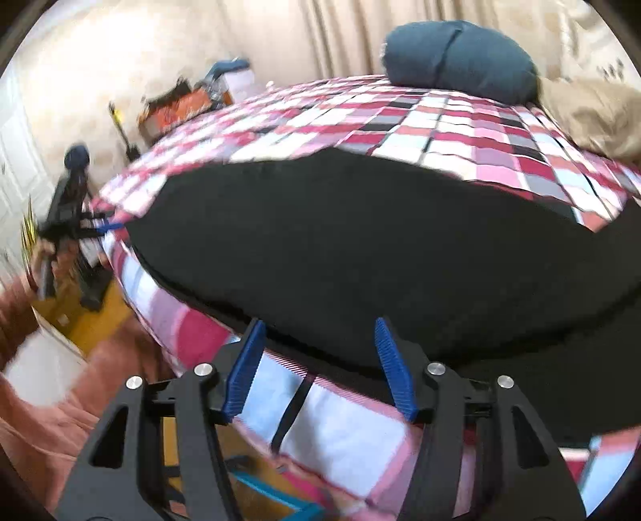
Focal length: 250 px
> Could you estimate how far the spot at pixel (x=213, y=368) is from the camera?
7.4cm
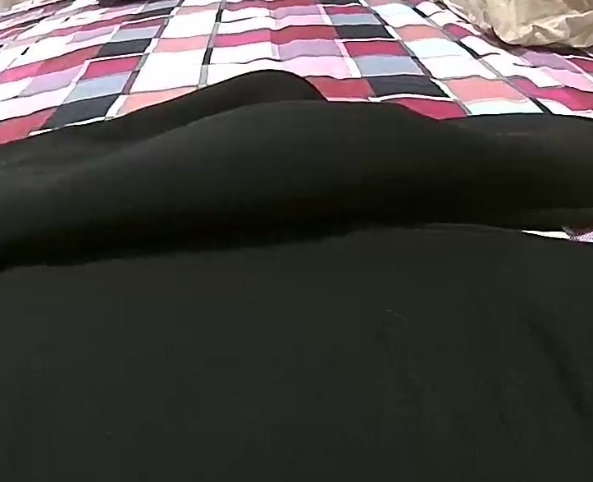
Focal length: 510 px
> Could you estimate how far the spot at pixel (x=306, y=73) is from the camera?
43.6cm
